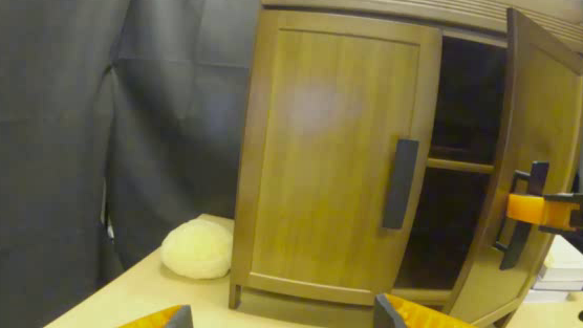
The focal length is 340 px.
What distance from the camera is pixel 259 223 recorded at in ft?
1.723

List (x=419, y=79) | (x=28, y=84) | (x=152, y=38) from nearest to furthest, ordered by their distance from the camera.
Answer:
1. (x=419, y=79)
2. (x=28, y=84)
3. (x=152, y=38)

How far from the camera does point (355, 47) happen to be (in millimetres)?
439

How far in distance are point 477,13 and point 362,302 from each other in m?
0.564

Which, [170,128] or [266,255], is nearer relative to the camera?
[266,255]

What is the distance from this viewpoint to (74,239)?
852 millimetres

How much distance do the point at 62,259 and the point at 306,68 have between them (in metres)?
0.928

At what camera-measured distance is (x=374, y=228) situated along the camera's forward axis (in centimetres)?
50.0

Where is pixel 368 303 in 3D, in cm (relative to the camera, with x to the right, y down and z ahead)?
(13.7, 28.2, 53.8)

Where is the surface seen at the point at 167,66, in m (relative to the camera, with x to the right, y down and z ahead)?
(-0.370, -0.326, 0.910)

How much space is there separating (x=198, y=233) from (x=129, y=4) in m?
0.830

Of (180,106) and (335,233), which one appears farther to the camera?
(180,106)

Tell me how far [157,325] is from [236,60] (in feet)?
2.904

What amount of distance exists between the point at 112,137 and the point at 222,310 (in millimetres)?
703

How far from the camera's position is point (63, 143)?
77.2 cm

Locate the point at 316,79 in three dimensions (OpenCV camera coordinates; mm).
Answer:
(36, -135, 458)

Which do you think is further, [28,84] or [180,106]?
[180,106]

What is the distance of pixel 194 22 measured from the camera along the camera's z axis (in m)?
0.879

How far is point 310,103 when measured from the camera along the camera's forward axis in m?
0.467

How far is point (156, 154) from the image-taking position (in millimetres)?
977

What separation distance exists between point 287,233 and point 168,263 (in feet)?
1.197

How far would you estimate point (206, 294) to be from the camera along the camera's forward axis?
69.6cm

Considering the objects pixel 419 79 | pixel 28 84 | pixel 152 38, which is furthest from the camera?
pixel 152 38
